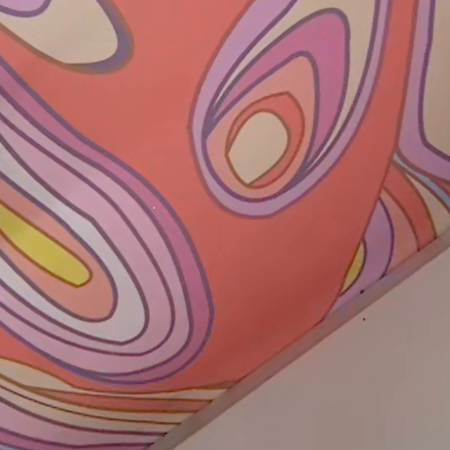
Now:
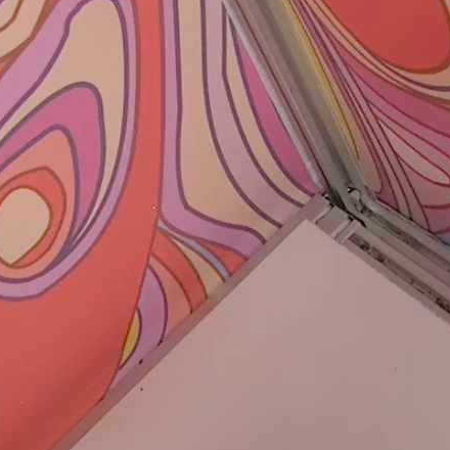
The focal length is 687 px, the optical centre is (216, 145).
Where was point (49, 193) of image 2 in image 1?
[289, 118]
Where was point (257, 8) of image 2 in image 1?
out of view
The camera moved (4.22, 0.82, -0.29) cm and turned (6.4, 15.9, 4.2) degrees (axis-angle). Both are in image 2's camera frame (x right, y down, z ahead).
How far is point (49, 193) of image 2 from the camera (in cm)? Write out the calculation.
Match in image 1: (289, 118)
Lens distortion: small
With the camera's turn undone = (289, 118) rotated by (-6.4, -15.9, -4.2) degrees = (97, 197)
Parallax in x = 97 − 49 = 48 px
Pixels from centre = 97 − 216 = -119 px
Depth = (focal length × move right − pixels from centre × move ahead) / parallax = (687 × 4.22 − (-119) × (-0.29)) / 48 = (2899.14 − 34.51) / 48 = 2864.63 / 48 = 59.7 cm
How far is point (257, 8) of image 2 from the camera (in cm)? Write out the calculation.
Match in image 1: out of view, so can't triangulate
Depth ≈ 59.0 cm
